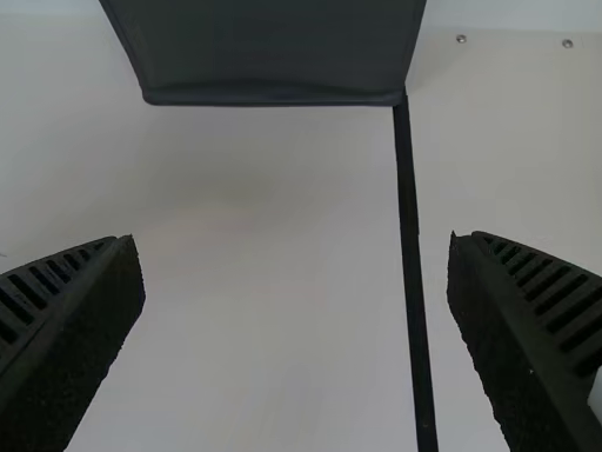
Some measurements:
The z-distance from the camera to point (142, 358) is 17 in.
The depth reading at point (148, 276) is 18 in.
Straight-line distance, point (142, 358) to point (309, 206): 8 in.
